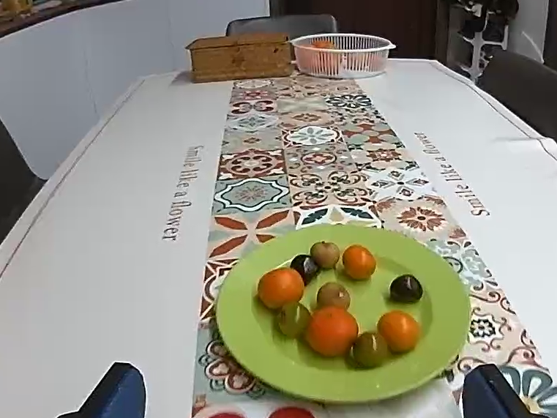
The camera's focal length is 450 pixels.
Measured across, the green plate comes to 0.21 meters.
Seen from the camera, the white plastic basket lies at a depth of 1.01 meters.
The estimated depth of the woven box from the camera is 1.04 meters.
